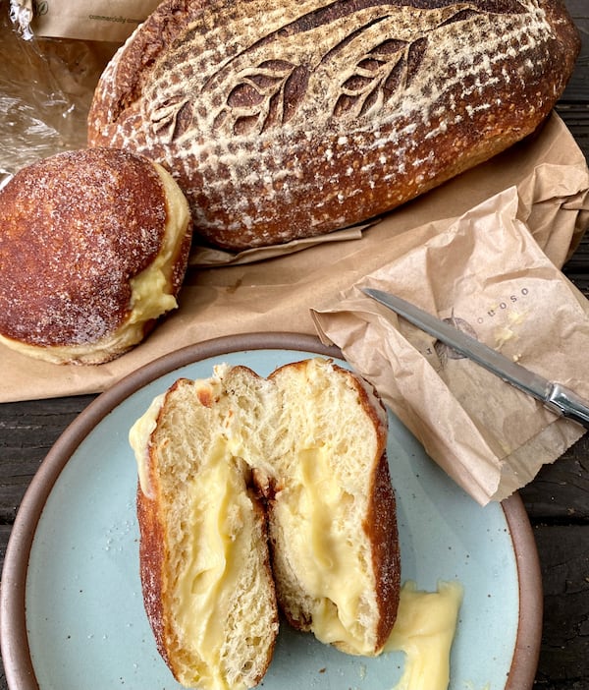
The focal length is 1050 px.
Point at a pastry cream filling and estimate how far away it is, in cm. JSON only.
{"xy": [328, 552], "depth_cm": 34.2}
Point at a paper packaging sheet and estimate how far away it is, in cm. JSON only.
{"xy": [494, 315], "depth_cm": 40.7}
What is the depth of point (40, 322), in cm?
40.3
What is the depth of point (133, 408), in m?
0.388
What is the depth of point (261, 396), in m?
0.362
